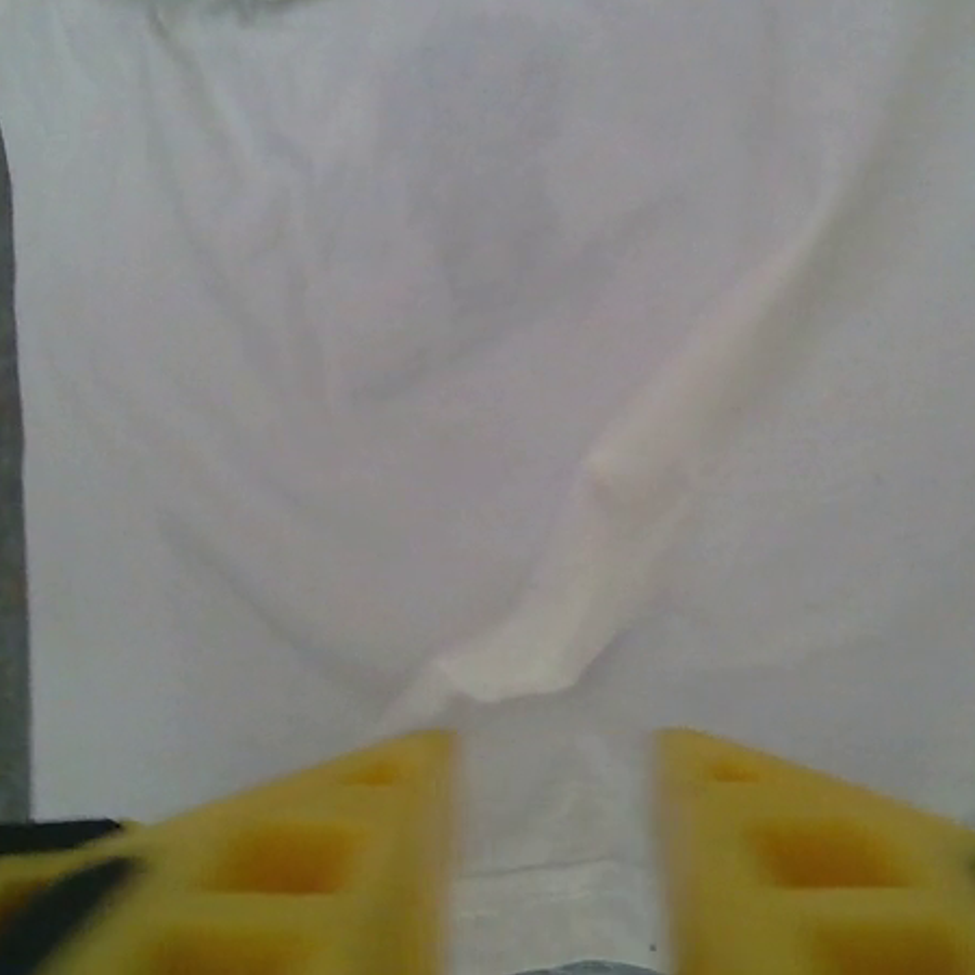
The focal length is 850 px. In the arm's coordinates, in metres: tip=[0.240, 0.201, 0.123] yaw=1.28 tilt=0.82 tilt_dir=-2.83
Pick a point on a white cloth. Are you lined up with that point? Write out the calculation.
White cloth: at (566, 347)
Spot straight below the gripper: (810, 693)
Error right in the picture ≈ -0.059 m
Error up in the picture ≈ 0.088 m
Picture right, in the arm's axes = (cos(yaw), sin(yaw)) = (cos(1.28), sin(1.28)) = (0.287, 0.958)
Picture up, in the arm's axes = (-sin(yaw), cos(yaw)) = (-0.958, 0.287)
Move = error right × picture right + error up × picture up = -0.059 × (0.287, 0.958) + 0.088 × (-0.958, 0.287) = (-0.101, -0.031) m
New position = tip + move = (0.240, 0.201) + (-0.101, -0.031) = (0.139, 0.170) m
Distance to move = √((-0.101)² + (-0.031)²) = 0.106 m
Lined up (within 0.02 m)? 0.106 ≥ 0.02, so no
